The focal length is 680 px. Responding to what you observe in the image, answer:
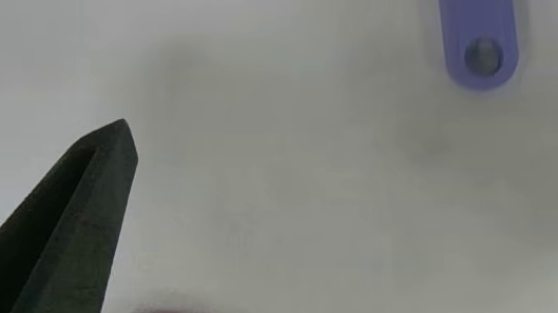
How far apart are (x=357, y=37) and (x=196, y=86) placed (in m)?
0.045

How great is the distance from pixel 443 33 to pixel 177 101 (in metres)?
0.074

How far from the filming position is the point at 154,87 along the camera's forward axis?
0.189 m

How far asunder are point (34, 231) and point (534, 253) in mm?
132

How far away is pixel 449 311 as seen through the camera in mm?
182

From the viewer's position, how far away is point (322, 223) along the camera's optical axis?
185 mm

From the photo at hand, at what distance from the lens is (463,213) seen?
18.0 centimetres

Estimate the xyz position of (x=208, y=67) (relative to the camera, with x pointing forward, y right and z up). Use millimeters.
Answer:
(187, -18, 24)

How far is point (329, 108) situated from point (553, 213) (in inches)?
2.63

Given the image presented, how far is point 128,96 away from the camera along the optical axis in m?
0.190

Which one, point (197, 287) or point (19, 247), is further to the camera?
point (197, 287)

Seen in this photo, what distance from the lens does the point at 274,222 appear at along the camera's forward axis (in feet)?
0.612

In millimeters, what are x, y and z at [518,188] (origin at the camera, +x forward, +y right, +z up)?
(178, 65, -9)

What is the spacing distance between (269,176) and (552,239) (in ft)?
0.258

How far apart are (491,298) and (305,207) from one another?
57 millimetres

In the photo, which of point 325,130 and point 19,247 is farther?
point 325,130

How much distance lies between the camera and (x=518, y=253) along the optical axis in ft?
0.586

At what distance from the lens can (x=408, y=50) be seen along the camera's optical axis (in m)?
0.180

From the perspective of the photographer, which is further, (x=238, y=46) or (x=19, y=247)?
(x=238, y=46)

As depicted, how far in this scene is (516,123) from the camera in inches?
6.97

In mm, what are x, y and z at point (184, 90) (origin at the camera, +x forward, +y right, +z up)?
(188, -25, 18)
